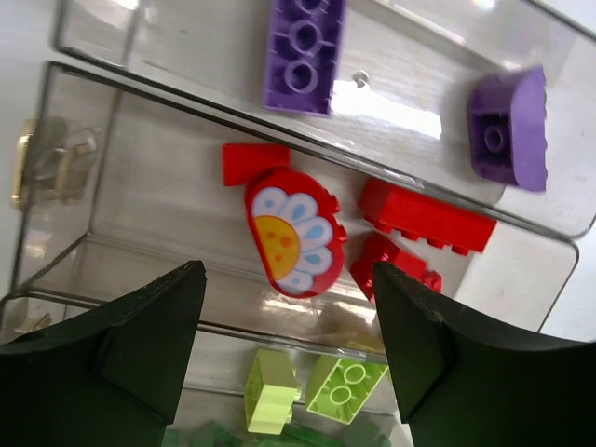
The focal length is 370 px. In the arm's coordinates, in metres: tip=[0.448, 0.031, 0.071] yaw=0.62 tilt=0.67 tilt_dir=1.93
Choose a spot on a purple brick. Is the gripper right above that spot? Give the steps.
Purple brick: pixel (304, 27)
Going straight down, the gripper lands at: (279, 253)
Offset right in the image ~ 0.014 m
Offset up in the image ~ 0.098 m
Image right, in the arm's axes = (cos(yaw), sin(yaw)) = (cos(0.62), sin(0.62)) = (0.814, 0.581)
Image up, in the arm's axes = (-sin(yaw), cos(yaw)) = (-0.581, 0.814)
Move = offset right * image right + offset up * image up = 0.014 * (0.814, 0.581) + 0.098 * (-0.581, 0.814) = (-0.046, 0.088) m
New position = tip + move = (0.448, 0.031) + (-0.046, 0.088) = (0.402, 0.119) m
Distance to move = sqrt((-0.046)**2 + 0.088**2) = 0.099 m
Lined up (within 0.02 m)? 0.099 >= 0.02, so no
